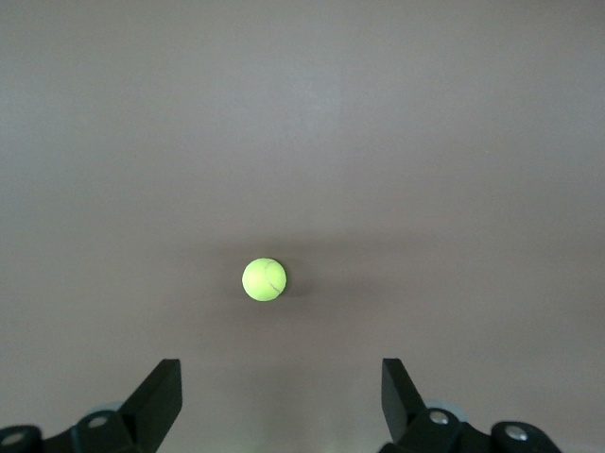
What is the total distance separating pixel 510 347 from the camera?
608mm

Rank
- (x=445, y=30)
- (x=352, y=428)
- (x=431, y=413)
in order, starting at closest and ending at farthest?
(x=431, y=413) < (x=445, y=30) < (x=352, y=428)

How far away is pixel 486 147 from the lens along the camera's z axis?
54.5cm

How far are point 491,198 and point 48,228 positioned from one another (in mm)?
700

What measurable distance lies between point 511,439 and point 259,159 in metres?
0.504

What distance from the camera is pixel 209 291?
23.88 inches

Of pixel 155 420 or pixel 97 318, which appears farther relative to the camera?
pixel 97 318

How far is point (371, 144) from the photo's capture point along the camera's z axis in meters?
0.549

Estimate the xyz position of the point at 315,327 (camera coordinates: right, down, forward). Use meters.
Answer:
(0.016, 0.162, 0.616)

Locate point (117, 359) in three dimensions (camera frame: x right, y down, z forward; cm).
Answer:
(-32.5, 22.3, 63.0)

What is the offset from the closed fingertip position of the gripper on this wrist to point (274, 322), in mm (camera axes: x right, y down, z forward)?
(-42, 93, 453)

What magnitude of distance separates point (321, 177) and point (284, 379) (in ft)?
1.158

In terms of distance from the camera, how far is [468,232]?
0.577m

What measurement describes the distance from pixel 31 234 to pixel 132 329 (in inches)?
8.79

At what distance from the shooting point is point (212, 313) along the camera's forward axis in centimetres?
61.5

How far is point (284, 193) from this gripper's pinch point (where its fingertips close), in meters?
0.422

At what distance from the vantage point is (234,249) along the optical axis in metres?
0.593

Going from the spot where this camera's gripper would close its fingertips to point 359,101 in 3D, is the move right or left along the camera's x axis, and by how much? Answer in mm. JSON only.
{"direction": "right", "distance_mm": 90}

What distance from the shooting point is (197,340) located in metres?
0.623

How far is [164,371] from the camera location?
14.3cm

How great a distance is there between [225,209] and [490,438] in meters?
0.514

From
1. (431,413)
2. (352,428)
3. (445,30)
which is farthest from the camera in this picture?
(352,428)

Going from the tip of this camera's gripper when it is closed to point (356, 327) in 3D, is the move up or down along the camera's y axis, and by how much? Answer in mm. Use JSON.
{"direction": "down", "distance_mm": 101}

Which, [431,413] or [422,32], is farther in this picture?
[422,32]

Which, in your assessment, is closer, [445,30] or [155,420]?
[155,420]

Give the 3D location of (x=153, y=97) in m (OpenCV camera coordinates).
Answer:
(-0.224, -0.196, 0.537)

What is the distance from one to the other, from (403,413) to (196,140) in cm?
51.3
